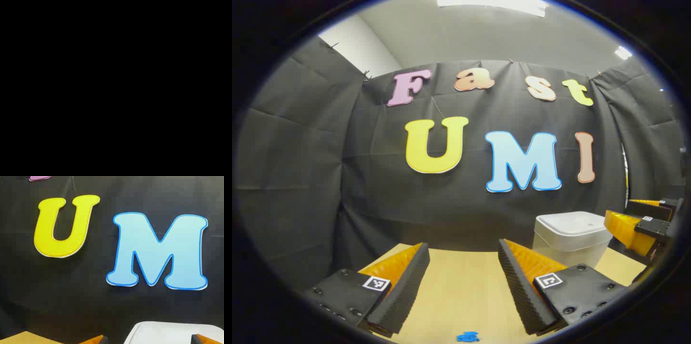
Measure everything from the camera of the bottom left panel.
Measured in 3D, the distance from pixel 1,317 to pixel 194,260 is 96.4 cm.
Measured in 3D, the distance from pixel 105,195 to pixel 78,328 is 63.1 cm.
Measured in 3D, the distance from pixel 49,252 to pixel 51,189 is 35.1 cm.
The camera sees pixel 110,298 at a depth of 64.4 cm.
